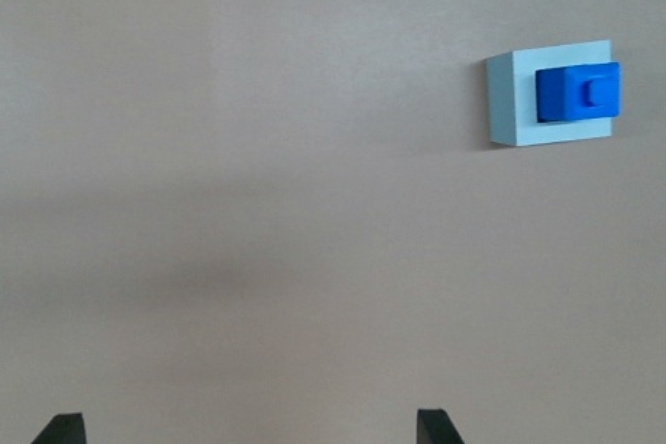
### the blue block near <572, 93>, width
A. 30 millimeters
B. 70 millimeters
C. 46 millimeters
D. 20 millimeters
C.

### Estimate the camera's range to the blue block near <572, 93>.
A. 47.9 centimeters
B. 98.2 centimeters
A.

